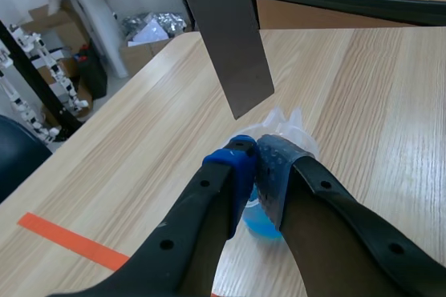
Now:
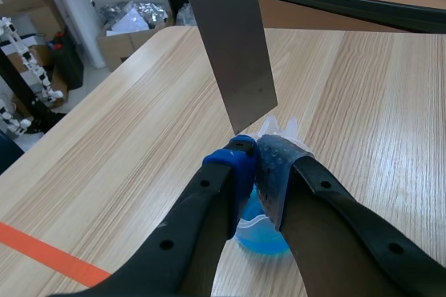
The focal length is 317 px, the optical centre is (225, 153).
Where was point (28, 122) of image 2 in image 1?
[56, 131]
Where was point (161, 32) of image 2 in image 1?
[177, 38]
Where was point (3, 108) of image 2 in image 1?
[34, 118]
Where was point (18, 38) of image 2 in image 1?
[46, 52]
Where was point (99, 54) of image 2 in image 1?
[121, 65]
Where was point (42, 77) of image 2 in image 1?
[68, 87]
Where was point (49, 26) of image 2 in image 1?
[75, 39]
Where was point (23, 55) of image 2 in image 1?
[52, 68]
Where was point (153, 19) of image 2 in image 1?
[172, 29]
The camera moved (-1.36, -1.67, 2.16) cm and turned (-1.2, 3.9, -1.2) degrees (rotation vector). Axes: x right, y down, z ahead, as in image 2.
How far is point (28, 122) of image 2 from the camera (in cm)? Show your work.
In image 1: (56, 131)
Lens distortion: small
Corrected for the turn = (56, 131) rotated by (1.2, -3.9, 1.2) degrees = (27, 119)
Parallax in y = 119 - 122 = -3 px, too small to triangulate
Depth ~ 181.3 cm
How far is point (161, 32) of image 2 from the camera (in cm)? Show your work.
In image 1: (177, 38)
Lens distortion: small
Corrected for the turn = (177, 38) rotated by (1.2, -3.9, 1.2) degrees = (157, 28)
Parallax in x = 157 - 161 = -4 px, too small to triangulate
Depth ~ 71.2 cm
